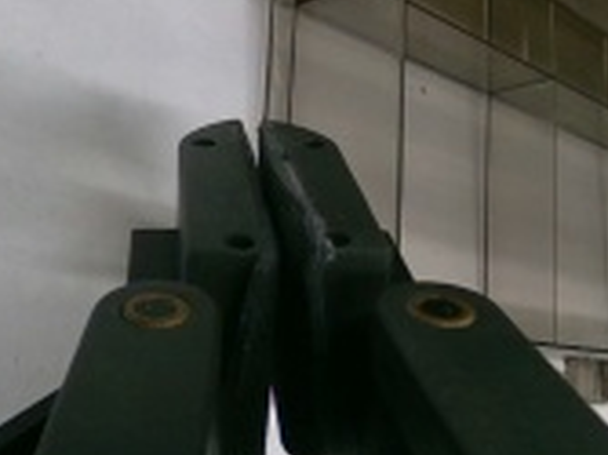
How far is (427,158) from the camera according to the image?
0.637 ft

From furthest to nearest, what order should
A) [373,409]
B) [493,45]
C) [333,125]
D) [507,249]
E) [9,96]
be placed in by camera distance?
1. [507,249]
2. [493,45]
3. [333,125]
4. [9,96]
5. [373,409]

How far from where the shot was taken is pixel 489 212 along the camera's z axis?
8.27 inches

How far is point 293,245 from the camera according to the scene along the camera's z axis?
0.296ft

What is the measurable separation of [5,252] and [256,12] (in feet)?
0.24

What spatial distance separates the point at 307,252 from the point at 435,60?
11.6cm

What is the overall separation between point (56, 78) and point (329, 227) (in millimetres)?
63

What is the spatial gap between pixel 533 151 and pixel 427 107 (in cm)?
4.8

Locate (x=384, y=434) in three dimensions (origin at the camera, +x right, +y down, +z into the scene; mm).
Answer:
(7, 20, 80)

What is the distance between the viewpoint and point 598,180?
0.845ft

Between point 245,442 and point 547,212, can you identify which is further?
point 547,212

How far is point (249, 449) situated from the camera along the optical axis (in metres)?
0.09

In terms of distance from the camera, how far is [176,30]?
0.14 metres

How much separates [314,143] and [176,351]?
0.140ft

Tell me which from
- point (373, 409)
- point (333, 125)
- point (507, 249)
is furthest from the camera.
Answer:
point (507, 249)

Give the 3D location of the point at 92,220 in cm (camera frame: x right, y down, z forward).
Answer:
(-3.5, -0.1, 12.6)

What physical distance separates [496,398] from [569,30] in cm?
13.3

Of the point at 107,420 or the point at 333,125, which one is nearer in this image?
the point at 107,420

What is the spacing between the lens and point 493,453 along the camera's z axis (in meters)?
0.06

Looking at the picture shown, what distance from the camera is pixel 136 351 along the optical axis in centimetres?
6.7

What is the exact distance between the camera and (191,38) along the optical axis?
14.5cm

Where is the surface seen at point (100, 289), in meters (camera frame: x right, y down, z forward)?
(-0.033, 0.010, 0.126)
